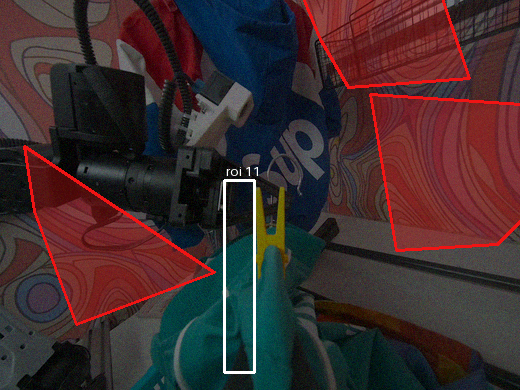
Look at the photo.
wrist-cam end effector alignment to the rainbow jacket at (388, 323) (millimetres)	right: 129 and down: 133
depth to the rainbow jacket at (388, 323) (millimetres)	235
